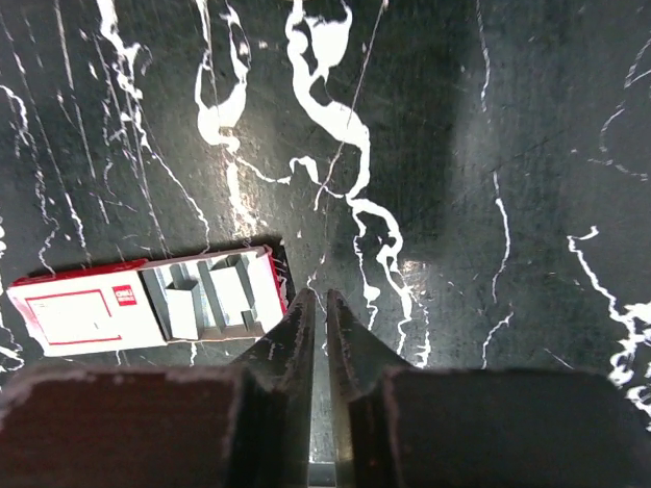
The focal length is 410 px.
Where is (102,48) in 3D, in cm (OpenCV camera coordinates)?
(-8.3, -7.3, 15.1)

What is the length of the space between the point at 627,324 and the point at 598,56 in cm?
10.5

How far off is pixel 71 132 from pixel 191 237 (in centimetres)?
6.3

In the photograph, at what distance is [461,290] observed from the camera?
168 millimetres

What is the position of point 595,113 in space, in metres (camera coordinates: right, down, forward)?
(0.092, -0.044, 0.138)

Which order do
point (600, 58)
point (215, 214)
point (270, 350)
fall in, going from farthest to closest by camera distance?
point (215, 214) > point (600, 58) > point (270, 350)

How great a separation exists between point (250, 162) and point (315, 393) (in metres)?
0.116

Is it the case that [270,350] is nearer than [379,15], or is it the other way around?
[270,350]

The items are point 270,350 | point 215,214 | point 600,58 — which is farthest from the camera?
point 215,214

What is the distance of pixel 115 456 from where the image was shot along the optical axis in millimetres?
30

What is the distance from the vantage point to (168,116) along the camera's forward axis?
15.7 centimetres

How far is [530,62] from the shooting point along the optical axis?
13.5 centimetres

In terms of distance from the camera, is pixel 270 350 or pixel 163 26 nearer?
pixel 270 350

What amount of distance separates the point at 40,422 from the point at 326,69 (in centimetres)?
13.7

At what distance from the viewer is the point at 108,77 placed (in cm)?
15.5

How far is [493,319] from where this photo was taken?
17.1 centimetres

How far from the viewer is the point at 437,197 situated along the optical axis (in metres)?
0.155

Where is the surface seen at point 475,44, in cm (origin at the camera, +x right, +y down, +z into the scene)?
(5.0, -6.6, 13.5)

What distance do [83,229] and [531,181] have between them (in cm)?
18.7

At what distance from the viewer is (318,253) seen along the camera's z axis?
170 mm

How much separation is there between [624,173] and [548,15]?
0.061 m

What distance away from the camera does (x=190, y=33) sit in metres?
0.145
